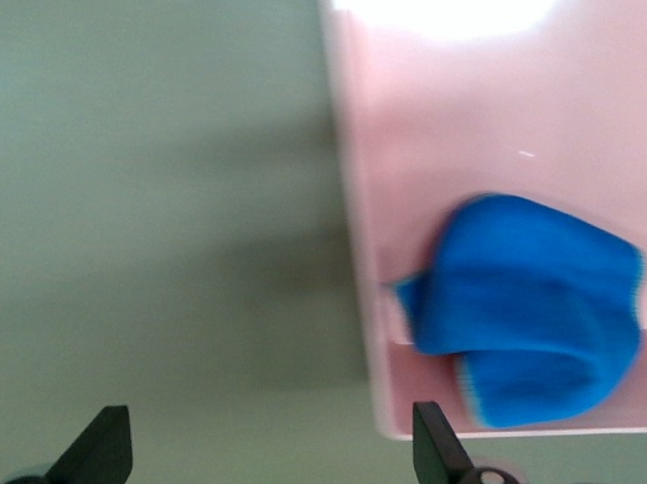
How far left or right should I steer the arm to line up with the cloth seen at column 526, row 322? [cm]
right 15.3 centimetres
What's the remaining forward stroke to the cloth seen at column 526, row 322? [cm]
about 14.0 centimetres
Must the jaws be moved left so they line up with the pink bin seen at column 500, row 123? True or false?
false
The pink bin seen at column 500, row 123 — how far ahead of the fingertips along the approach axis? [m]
about 0.187 metres
